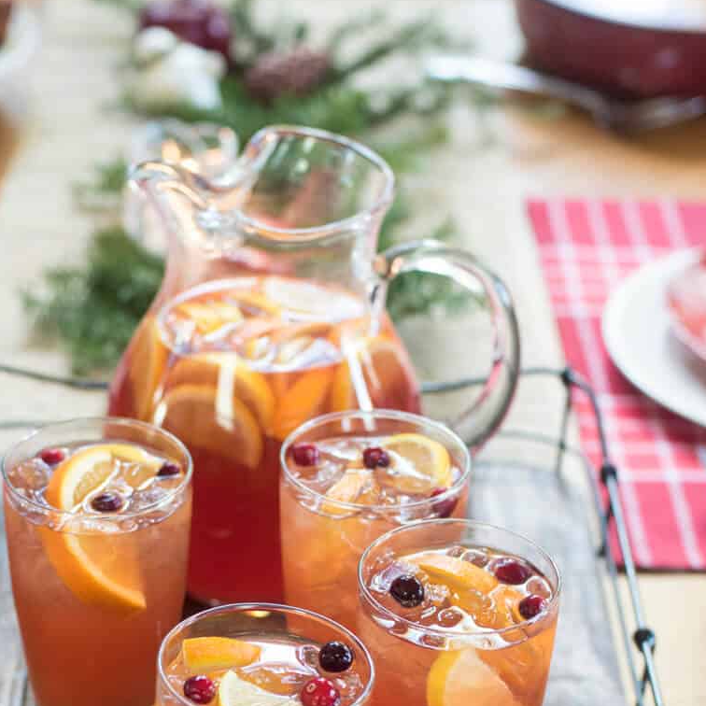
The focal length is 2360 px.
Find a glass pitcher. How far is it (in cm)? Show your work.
Location: (282, 331)
Edges: (204, 598), (336, 135)
Size in the image = √((336 - 204)² + (598 - 135)²) = 481 px
True size ≈ 23.0 cm
Depth = focal length × true size / size in the image = 2360 × 23.0 / 481 = 112.8 cm
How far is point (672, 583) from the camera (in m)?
1.243
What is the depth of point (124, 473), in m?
1.058
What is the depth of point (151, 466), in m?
1.063
